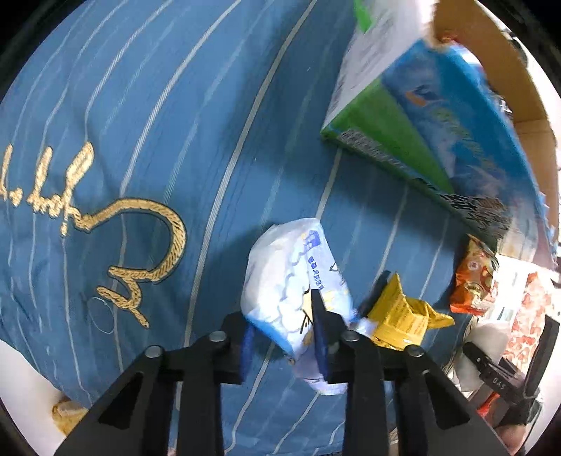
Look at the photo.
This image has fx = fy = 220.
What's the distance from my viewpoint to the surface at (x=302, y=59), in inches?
I'd say 4 inches.
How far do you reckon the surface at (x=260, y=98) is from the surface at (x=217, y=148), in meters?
Somewhere around 0.04 meters.
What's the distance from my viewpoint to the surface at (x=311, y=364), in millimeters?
The surface at (x=311, y=364) sits about 91 millimeters away.
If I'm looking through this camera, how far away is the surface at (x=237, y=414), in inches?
5 inches.
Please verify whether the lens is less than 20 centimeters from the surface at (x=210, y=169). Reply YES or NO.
YES
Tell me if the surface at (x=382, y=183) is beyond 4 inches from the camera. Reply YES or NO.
YES
